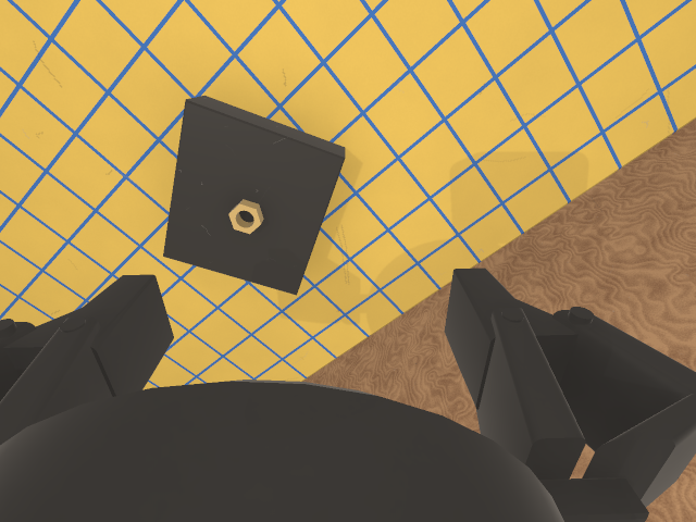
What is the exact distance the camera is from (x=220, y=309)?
0.226 meters

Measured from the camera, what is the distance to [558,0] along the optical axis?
15.5 centimetres

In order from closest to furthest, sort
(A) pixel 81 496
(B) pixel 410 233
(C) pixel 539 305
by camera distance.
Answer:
(A) pixel 81 496
(B) pixel 410 233
(C) pixel 539 305

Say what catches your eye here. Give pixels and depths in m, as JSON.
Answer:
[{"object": "box", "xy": [256, 173], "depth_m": 0.162}, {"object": "nut", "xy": [240, 222], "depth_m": 0.169}]

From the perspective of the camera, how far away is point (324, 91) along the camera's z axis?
0.557 ft

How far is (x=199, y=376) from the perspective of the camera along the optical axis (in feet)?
0.829

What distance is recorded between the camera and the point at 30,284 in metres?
0.216

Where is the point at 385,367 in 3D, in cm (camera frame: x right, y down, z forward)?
(4.3, 12.1, 41.8)

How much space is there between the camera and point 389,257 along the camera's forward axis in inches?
8.30

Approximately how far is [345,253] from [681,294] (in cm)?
24.1

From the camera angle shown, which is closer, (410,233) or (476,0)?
(476,0)

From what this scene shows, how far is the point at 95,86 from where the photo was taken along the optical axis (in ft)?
0.550

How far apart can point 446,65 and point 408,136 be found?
0.034 meters

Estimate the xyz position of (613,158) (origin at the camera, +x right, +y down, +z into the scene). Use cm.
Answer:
(13.5, -5.2, 18.6)

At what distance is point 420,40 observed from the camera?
0.161 meters

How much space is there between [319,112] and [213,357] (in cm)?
17.0

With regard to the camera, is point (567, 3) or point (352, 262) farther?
point (352, 262)

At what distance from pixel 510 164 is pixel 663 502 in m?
0.193
